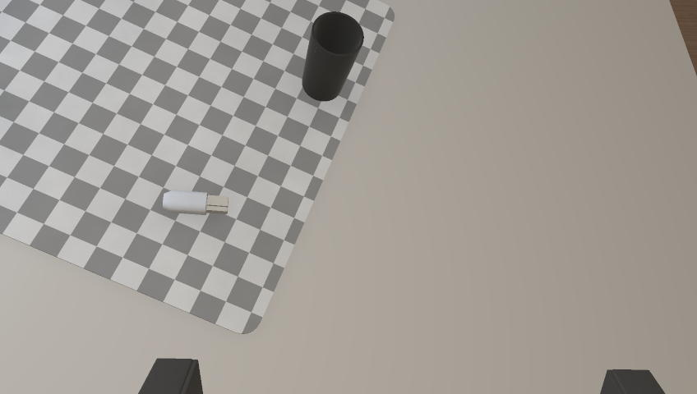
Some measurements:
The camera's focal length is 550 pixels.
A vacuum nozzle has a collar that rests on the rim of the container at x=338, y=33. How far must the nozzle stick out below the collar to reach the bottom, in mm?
65 millimetres
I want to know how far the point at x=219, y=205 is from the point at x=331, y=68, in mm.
132 millimetres
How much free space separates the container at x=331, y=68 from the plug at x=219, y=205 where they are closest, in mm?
115 millimetres
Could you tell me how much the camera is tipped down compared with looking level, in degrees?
66 deg
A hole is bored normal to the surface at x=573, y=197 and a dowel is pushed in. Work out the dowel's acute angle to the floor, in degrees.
90 deg
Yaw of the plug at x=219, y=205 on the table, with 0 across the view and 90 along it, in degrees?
0 deg
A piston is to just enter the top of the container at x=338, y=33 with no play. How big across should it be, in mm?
36 millimetres
